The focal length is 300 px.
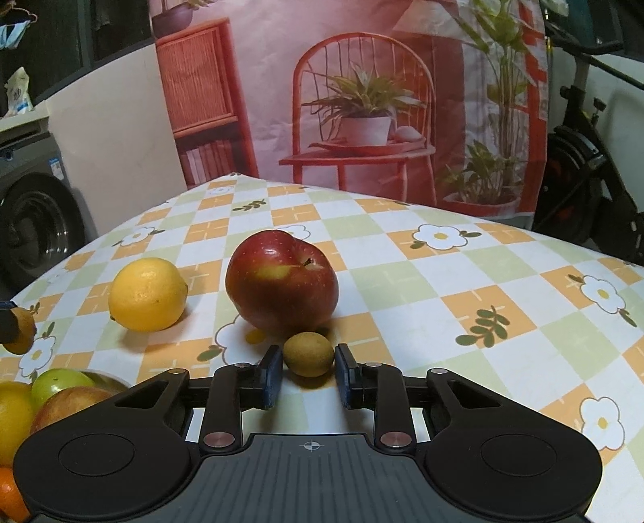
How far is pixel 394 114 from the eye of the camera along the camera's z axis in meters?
0.71

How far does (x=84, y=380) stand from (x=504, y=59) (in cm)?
115.0

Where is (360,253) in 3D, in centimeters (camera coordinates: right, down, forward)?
(4.5, -2.5, 26.5)

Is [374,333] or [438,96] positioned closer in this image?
[374,333]

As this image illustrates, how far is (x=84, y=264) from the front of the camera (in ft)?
1.09

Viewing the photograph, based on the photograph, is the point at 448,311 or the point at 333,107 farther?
the point at 333,107

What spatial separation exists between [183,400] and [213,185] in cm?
51.6

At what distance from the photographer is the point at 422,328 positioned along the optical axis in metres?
0.18

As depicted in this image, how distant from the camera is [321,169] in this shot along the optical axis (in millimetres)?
795

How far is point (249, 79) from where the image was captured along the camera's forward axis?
622mm

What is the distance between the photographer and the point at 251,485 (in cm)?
4.2

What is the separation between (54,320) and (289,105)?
0.70 meters

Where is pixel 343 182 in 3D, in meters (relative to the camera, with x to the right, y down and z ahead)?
(0.096, -0.280, 0.819)

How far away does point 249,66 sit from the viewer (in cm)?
60.2

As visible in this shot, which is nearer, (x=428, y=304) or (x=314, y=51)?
(x=428, y=304)

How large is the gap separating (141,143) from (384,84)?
86.6 cm

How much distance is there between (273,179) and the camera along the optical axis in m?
0.79

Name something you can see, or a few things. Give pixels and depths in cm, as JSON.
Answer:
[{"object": "bowl", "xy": [107, 378], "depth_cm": 13.6}, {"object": "apple", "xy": [282, 288], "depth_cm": 15.5}, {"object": "lemon", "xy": [147, 294], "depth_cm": 18.0}, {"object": "green fruit", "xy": [60, 382], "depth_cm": 11.3}]
